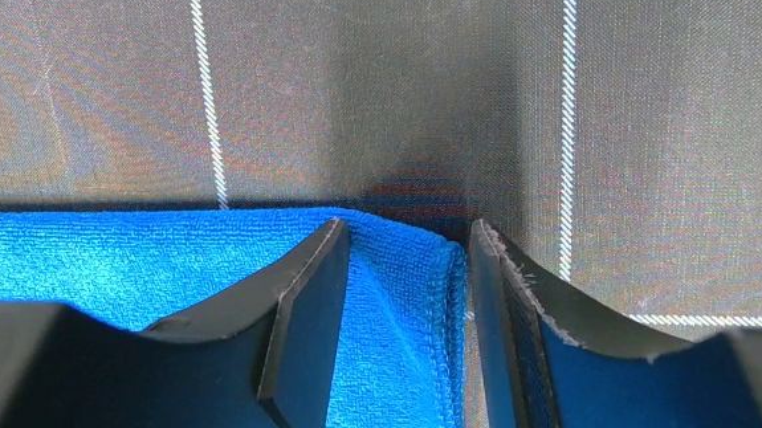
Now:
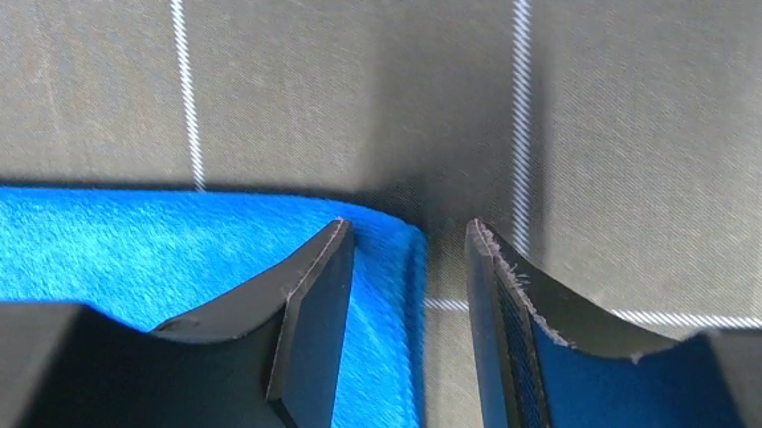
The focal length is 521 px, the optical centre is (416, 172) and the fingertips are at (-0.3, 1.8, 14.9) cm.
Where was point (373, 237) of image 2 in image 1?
[413, 254]
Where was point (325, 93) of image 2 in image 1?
[360, 102]
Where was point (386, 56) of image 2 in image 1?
[426, 64]
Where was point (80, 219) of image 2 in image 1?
[92, 244]
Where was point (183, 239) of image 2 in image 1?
[209, 260]
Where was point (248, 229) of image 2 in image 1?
[286, 245]
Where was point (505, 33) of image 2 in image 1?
[552, 40]
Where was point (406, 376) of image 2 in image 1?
[447, 397]
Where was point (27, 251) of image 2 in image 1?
[29, 280]
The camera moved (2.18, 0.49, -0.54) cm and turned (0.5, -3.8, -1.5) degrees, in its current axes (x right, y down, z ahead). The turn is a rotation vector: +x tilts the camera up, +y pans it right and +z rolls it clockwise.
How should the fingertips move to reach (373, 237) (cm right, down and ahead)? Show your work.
Same point in image 1: (413, 254)
Lens distortion: small
Without the rotation = (413, 254) rotated by (-0.5, 3.8, 1.5) degrees = (445, 259)
Shift in x = 445 − 373 = 72 px
Pixels from centre = 445 − 416 = 29 px
Depth = (focal length × move right − pixels from centre × move ahead) / shift = (521 × 2.18 − 29 × (-0.54)) / 72 = (1135.78 − (-15.66)) / 72 = 1151.44 / 72 = 16.0 cm
Right of the camera = (x − centre x) × depth / focal length = (373 − 416) × 16.0 / 521 = -1.3 cm
Down from the camera = (y − centre y) × depth / focal length = (237 − 172) × 16.0 / 521 = 2.0 cm
From the fingertips = (right, down, depth) − fingertips = (-1.3, 2.0, 16.0) − (-0.3, 1.8, 14.9) = (-1.0, 0.2, 1.1) cm
Between the fingers? maybe
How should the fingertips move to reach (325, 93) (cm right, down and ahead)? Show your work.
Same point in image 1: (360, 102)
Lens distortion: small
Without the rotation = (360, 102) rotated by (-0.5, 3.8, 1.5) degrees = (397, 106)
Shift in x = 397 − 325 = 72 px
Pixels from centre = 397 − 416 = -19 px
Depth = (focal length × move right − pixels from centre × move ahead) / shift = (521 × 2.18 − (-19) × (-0.54)) / 72 = (1135.78 − 10.26) / 72 = 1125.52 / 72 = 15.6 cm
Right of the camera = (x − centre x) × depth / focal length = (325 − 416) × 15.6 / 521 = -2.7 cm
Down from the camera = (y − centre y) × depth / focal length = (93 − 172) × 15.6 / 521 = -2.4 cm
From the fingertips = (right, down, depth) − fingertips = (-2.7, -2.4, 15.6) − (-0.3, 1.8, 14.9) = (-2.4, -4.2, 0.7) cm
Between the fingers? no
